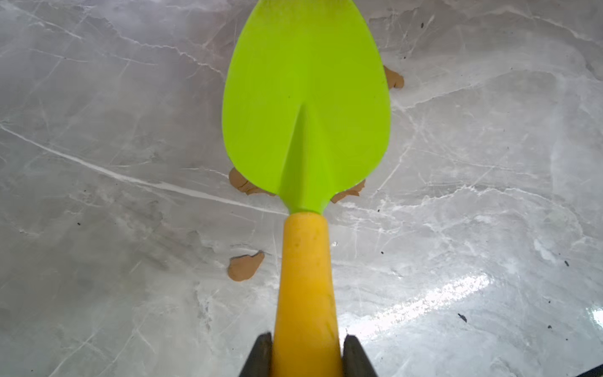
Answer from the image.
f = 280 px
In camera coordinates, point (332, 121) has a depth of 12 cm.
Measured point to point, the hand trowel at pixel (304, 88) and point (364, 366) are 10 cm apart.
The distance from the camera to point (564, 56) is 25 cm.
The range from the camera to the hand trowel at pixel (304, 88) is 12 cm.
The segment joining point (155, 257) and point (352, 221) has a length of 17 cm.
